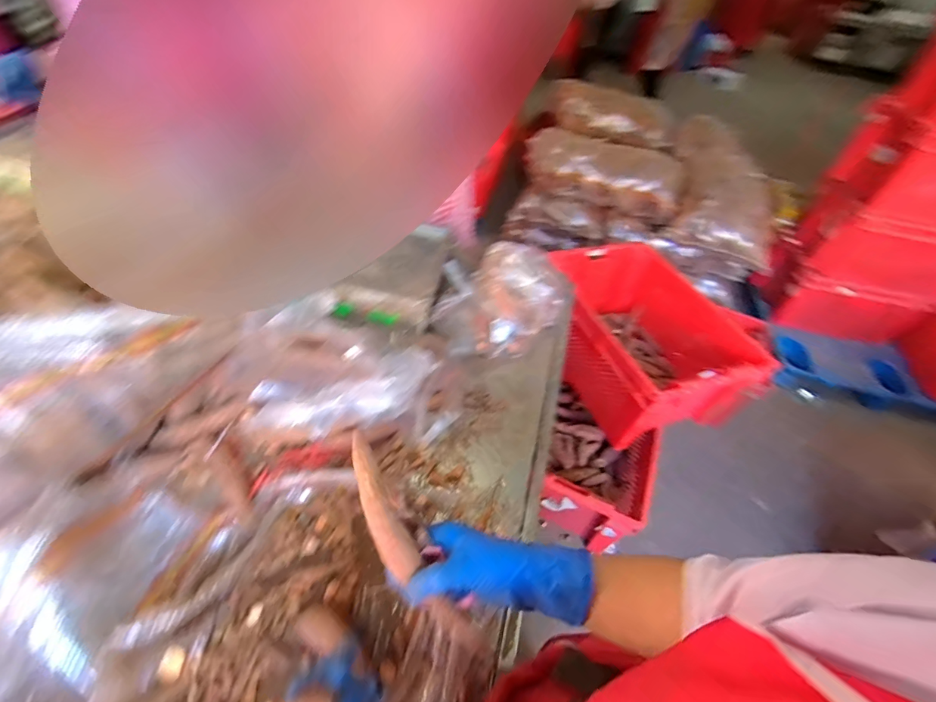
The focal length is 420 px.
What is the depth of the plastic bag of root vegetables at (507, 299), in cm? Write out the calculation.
Edges: (434, 305), (565, 304)
Real size ~ 25.6 cm
Apparent size = sqrt((565 - 434)**2 + (305 - 304)**2) = 131 px
Depth = focal length * real size / apparent size = 420 * 25.6 / 131 = 82.1 cm
